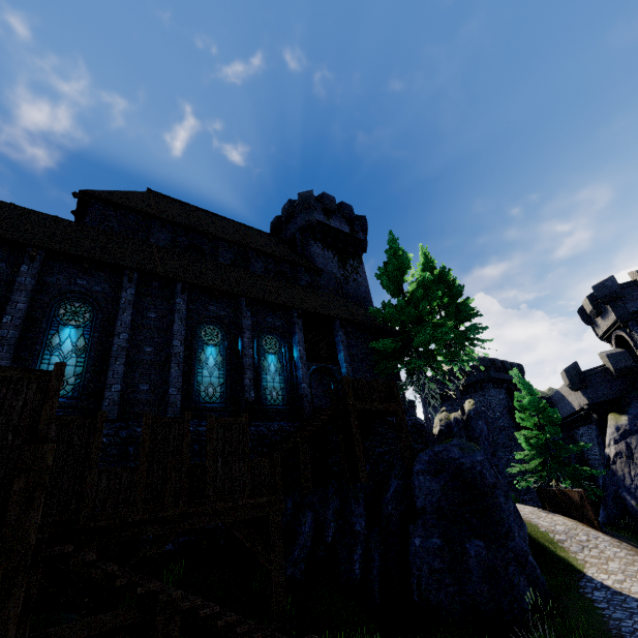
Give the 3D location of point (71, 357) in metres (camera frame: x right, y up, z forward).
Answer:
(-8.41, -1.29, 11.24)

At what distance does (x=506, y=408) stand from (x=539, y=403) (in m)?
17.2

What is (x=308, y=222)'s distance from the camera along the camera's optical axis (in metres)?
27.7

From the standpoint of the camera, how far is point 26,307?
423 inches

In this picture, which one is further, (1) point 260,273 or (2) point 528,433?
(2) point 528,433

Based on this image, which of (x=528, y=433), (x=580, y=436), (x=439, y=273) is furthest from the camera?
(x=580, y=436)

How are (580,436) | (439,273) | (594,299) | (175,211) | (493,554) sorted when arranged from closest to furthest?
(493,554), (175,211), (439,273), (594,299), (580,436)

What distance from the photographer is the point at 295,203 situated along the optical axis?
30.3 meters

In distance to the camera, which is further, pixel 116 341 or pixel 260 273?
pixel 260 273

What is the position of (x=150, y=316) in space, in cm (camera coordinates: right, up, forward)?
(-682, 10, 1339)

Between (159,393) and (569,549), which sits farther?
(569,549)

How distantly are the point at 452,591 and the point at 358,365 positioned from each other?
10.6 meters

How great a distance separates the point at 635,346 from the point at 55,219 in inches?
1532

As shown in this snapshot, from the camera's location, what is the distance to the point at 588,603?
1267 centimetres

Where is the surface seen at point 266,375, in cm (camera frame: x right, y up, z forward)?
(-246, -265, 1551)

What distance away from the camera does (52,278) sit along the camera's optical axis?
11.9 metres

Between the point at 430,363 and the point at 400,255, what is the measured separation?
22.6ft

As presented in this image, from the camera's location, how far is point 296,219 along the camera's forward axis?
29.2 meters

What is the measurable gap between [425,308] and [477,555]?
10.7m

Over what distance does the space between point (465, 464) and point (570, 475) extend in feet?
48.2

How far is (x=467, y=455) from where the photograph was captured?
1364 centimetres

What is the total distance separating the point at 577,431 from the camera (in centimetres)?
3333

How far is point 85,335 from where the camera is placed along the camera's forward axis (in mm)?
11773
